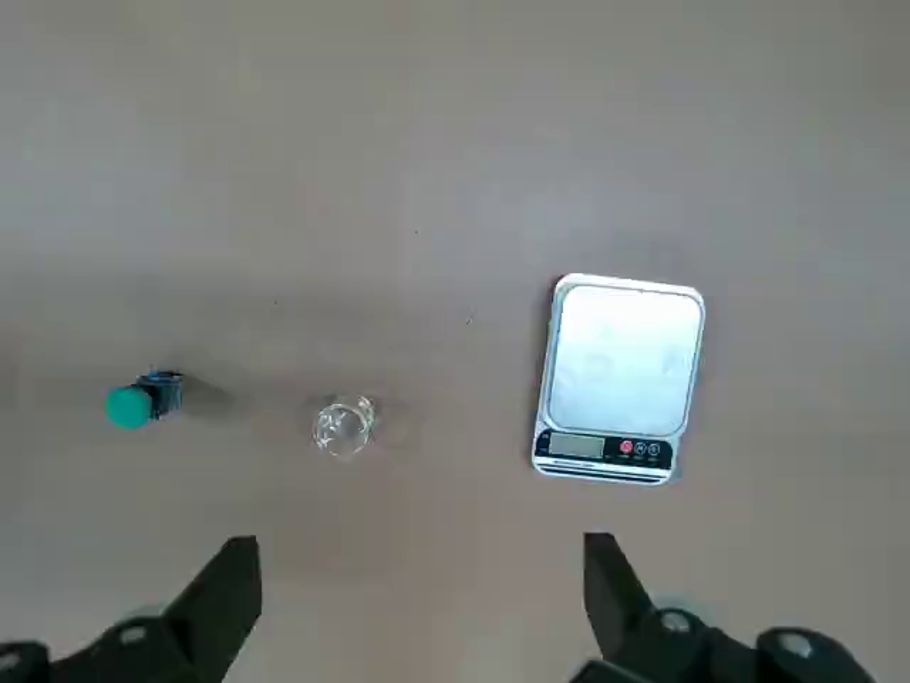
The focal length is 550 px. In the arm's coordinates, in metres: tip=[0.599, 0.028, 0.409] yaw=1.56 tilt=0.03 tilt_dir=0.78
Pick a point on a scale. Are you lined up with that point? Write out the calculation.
Scale: at (623, 345)
Where the gripper would land: (442, 345)
Offset right in the image ≈ 0.172 m
Offset up in the image ≈ 0.003 m
Image right, in the arm's axes = (cos(yaw), sin(yaw)) = (cos(1.56), sin(1.56)) = (0.011, 1.000)
Image up, in the arm's axes = (-sin(yaw), cos(yaw)) = (-1.000, 0.011)
Move = offset right × image right + offset up × image up = 0.172 × (0.011, 1.000) + 0.003 × (-1.000, 0.011) = (-0.001, 0.172) m
Target = tip + move = (0.599, 0.028) + (-0.001, 0.172) = (0.598, 0.200) m
Distance to move = √((-0.001)² + 0.172²) = 0.172 m
Lined up (within 0.02 m)? 0.172 ≥ 0.02, so no
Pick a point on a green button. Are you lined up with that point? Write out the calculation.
Green button: at (128, 401)
Where the gripper would land: (442, 345)
Offset right in the image ≈ -0.274 m
Offset up in the image ≈ -0.036 m
Image right, in the arm's axes = (cos(yaw), sin(yaw)) = (cos(1.56), sin(1.56)) = (0.011, 1.000)
Image up, in the arm's axes = (-sin(yaw), cos(yaw)) = (-1.000, 0.011)
Move = offset right × image right + offset up × image up = -0.274 × (0.011, 1.000) + (-0.036) × (-1.000, 0.011) = (0.033, -0.274) m
Target = tip + move = (0.599, 0.028) + (0.033, -0.274) = (0.632, -0.246) m
Distance to move = √(0.033² + (-0.274)²) = 0.276 m
Lined up (within 0.02 m)? 0.276 ≥ 0.02, so no
